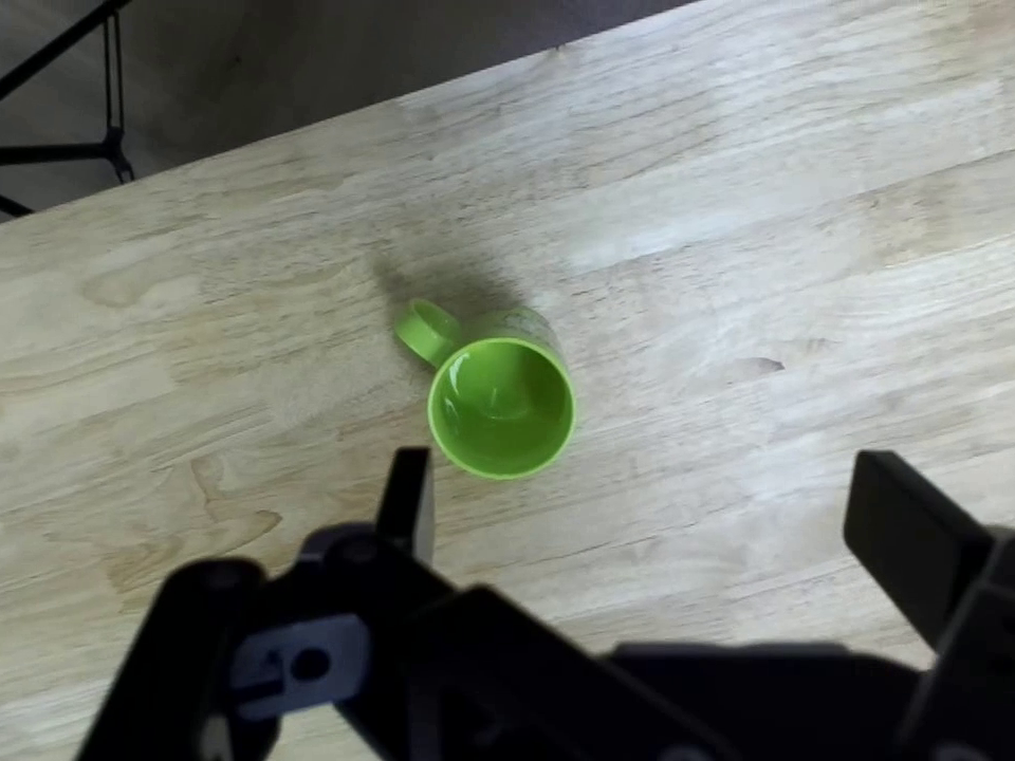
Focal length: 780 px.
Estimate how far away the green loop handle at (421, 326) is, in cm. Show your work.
True size ≈ 3.7 cm
Endpoints: (403, 313), (455, 350)
Size in pixels = √((455 - 403)² + (350 - 313)²) = 64 px
Distance from the camera = focal length · true size / size in pixels = 780 · 3.7 / 64 = 45.1 cm
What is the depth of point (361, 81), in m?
1.13
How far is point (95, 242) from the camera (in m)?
0.51
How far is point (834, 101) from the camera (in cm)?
47.8
